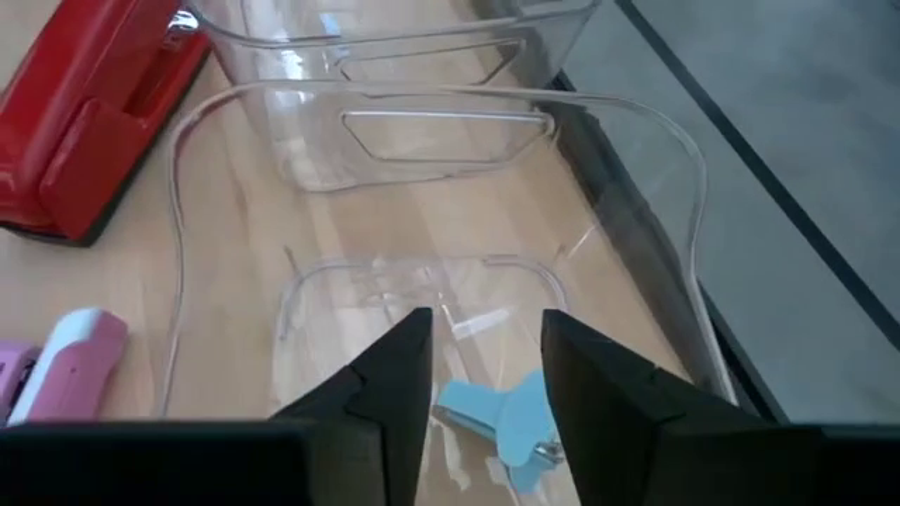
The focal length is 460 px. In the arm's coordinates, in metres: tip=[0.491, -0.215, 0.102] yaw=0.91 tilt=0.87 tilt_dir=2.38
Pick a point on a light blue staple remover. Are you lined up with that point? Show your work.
Light blue staple remover: pixel (509, 420)
Where the gripper would land, going straight down: (448, 398)
Offset right in the picture ≈ 0.020 m
Offset up in the picture ≈ -0.011 m
Picture right, in the arm's axes = (cos(yaw), sin(yaw)) = (cos(0.91), sin(0.91)) = (0.614, 0.790)
Picture up, in the arm's axes = (-sin(yaw), cos(yaw)) = (-0.790, 0.614)
Move = offset right * picture right + offset up * picture up = 0.020 * (0.614, 0.790) + (-0.011) * (-0.790, 0.614) = (0.021, 0.009) m
Target = tip + move = (0.491, -0.215) + (0.021, 0.009) = (0.512, -0.206) m
Length of the move = sqrt(0.021^2 + 0.009^2) = 0.023 m
Lined up (within 0.02 m)? 0.023 >= 0.02, so no
